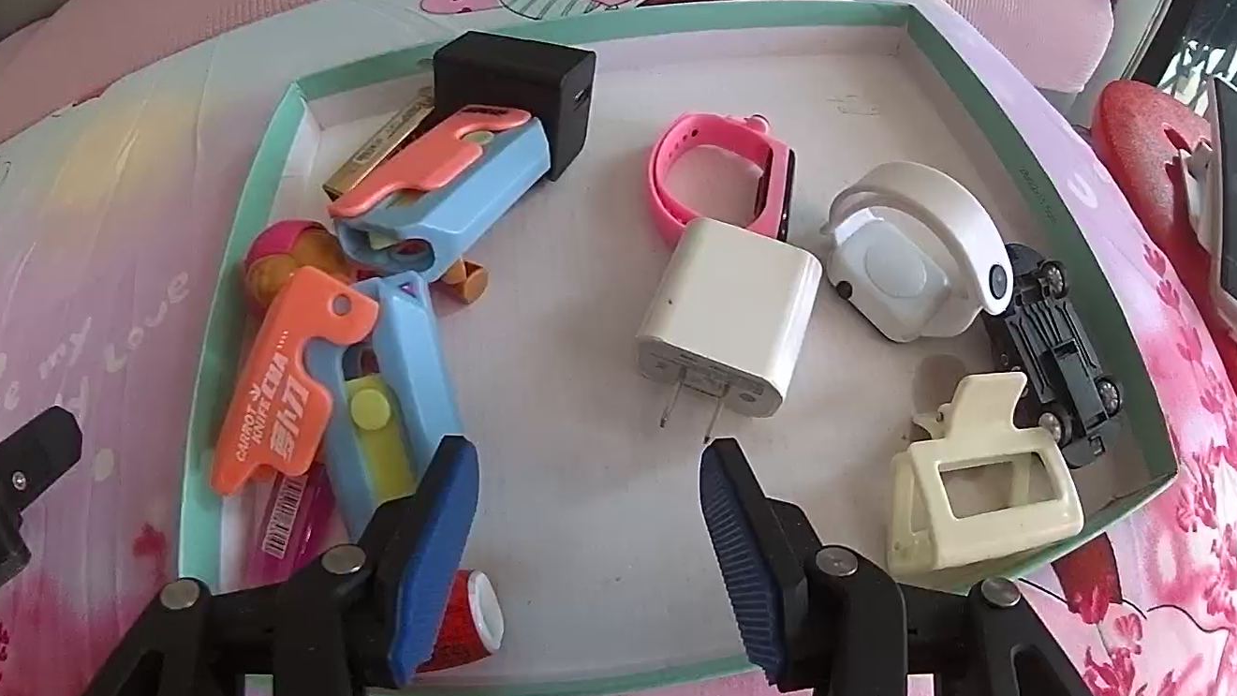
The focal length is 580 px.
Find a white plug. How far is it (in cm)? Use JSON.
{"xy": [731, 308], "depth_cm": 14.3}
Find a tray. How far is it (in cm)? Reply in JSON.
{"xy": [591, 540], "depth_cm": 14.2}
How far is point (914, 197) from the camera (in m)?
0.13
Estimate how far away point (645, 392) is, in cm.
16.2
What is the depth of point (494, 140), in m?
0.17
